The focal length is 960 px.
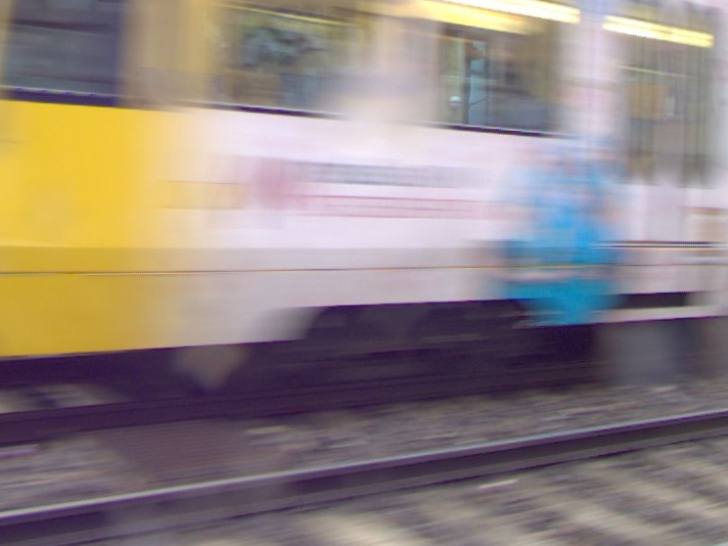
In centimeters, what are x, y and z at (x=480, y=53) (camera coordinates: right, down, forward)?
(76, -142, 664)

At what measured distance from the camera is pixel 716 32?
8.50 meters

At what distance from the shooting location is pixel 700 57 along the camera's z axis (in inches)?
328

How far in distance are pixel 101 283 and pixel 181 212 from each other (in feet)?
1.97

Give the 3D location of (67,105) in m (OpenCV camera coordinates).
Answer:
(-1.58, -0.86, 4.93)

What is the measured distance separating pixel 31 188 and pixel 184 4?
1.39 m

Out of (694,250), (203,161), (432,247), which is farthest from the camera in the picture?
(694,250)

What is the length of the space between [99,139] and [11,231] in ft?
2.32

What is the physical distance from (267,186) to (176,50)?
37.4 inches

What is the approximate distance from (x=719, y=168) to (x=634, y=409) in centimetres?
230

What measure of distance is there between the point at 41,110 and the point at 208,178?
3.36 ft

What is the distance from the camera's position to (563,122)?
7401 millimetres

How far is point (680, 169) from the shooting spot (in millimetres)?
8205

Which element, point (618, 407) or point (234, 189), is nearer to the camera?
point (234, 189)

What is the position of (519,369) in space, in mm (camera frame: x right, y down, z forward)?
(1189, 724, 8037)

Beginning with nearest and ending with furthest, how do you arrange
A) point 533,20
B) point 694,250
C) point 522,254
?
1. point 522,254
2. point 694,250
3. point 533,20

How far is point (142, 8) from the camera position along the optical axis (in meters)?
5.02

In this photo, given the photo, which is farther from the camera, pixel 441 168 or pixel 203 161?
pixel 441 168

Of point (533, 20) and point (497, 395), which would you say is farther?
point (533, 20)

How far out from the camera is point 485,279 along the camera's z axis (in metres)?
7.00

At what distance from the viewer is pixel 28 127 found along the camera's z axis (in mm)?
5106

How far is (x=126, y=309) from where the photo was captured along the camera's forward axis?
5.24 m

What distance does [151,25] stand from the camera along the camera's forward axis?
17.8ft
